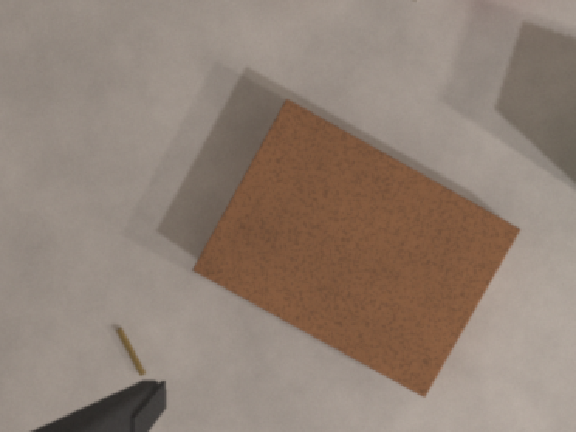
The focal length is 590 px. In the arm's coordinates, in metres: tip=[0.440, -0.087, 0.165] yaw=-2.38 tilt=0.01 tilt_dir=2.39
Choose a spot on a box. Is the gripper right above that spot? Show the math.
Box: pixel (355, 248)
Where the gripper would land: (365, 247)
Offset right in the picture ~ -0.007 m
Offset up in the picture ~ 0.000 m
Picture right, in the arm's axes = (cos(yaw), sin(yaw)) = (cos(-2.38), sin(-2.38)) = (-0.724, -0.690)
Picture up, in the arm's axes = (-sin(yaw), cos(yaw)) = (0.690, -0.724)
Move = offset right * picture right + offset up * picture up = -0.007 * (-0.724, -0.690) + 0.000 * (0.690, -0.724) = (0.005, 0.005) m
Target = tip + move = (0.440, -0.087) + (0.005, 0.005) = (0.445, -0.082) m
Distance to move = sqrt(0.005**2 + 0.005**2) = 0.007 m
Lined up (within 0.02 m)? 0.007 < 0.02, so yes
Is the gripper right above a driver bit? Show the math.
Driver bit: pixel (130, 352)
Where the gripper would land: (365, 247)
Offset right in the picture ~ -0.155 m
Offset up in the picture ~ -0.074 m
Picture right, in the arm's axes = (cos(yaw), sin(yaw)) = (cos(-2.38), sin(-2.38)) = (-0.724, -0.690)
Picture up, in the arm's axes = (-sin(yaw), cos(yaw)) = (0.690, -0.724)
Move = offset right * picture right + offset up * picture up = -0.155 * (-0.724, -0.690) + (-0.074) * (0.690, -0.724) = (0.061, 0.161) m
Target = tip + move = (0.440, -0.087) + (0.061, 0.161) = (0.501, 0.074) m
Distance to move = sqrt(0.061**2 + 0.161**2) = 0.172 m
Lined up (within 0.02 m)? 0.172 >= 0.02, so no
